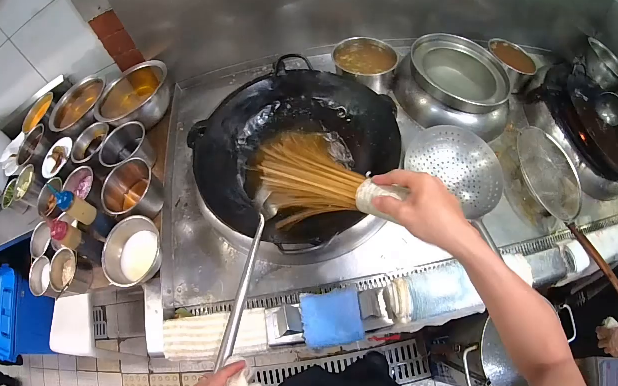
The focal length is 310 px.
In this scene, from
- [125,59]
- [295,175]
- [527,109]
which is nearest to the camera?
[295,175]

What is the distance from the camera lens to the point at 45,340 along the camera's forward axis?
0.918 meters

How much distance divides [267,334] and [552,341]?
1.652 feet

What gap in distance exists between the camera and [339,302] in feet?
1.866

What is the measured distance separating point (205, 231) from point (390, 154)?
50.1 cm

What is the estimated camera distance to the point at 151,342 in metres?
0.574

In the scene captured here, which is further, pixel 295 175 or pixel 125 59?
pixel 125 59

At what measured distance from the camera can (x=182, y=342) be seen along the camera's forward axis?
56.5 centimetres

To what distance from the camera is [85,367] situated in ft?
4.238

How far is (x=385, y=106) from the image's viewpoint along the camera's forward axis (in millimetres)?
657

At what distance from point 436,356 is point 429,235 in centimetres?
75.4

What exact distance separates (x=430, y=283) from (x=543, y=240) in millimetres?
442

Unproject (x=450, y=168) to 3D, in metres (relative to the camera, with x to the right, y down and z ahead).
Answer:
(0.368, -0.075, 0.744)

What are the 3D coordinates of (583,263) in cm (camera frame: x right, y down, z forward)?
(71.4, 13.5, 54.0)

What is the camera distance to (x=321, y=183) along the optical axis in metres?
0.464

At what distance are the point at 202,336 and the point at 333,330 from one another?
0.281 m

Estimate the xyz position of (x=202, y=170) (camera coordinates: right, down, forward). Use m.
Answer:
(-0.245, -0.058, 0.688)

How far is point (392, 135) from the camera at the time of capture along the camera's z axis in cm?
63.5

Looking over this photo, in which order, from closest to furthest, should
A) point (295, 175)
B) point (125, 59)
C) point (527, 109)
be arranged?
point (295, 175), point (527, 109), point (125, 59)

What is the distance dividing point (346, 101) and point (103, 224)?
74.2cm

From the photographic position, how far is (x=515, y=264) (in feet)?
1.781

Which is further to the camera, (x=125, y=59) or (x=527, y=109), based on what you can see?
(x=125, y=59)
